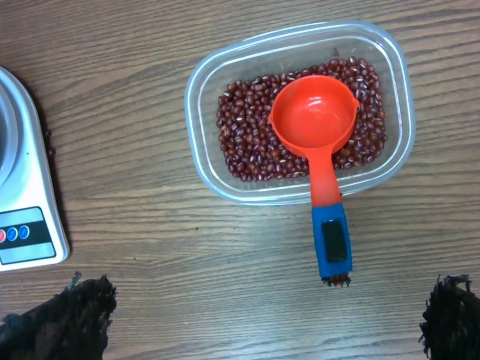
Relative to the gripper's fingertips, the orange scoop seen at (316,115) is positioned 34 millimeters right, 7 millimeters up and 192 millimeters forward.
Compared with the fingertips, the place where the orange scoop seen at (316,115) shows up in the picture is higher.
